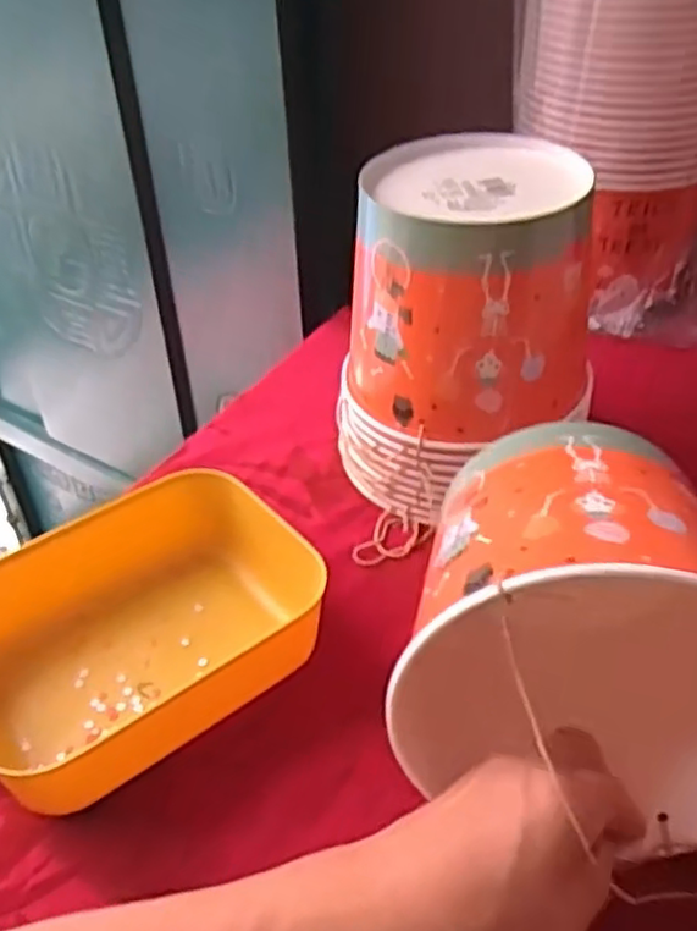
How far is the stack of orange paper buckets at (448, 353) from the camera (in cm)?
51.8
